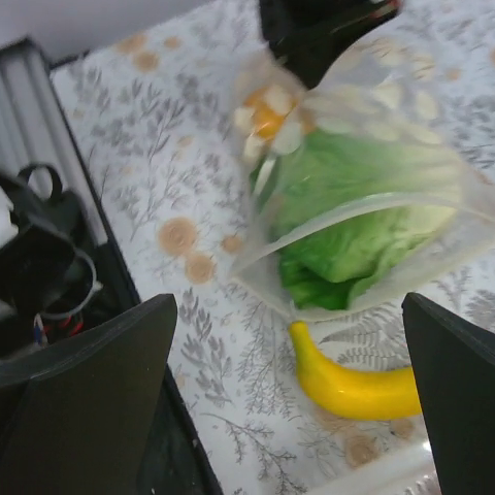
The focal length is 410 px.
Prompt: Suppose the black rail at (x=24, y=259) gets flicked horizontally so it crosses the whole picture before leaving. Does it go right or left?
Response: right

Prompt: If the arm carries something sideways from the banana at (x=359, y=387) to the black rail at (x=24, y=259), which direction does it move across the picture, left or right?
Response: left

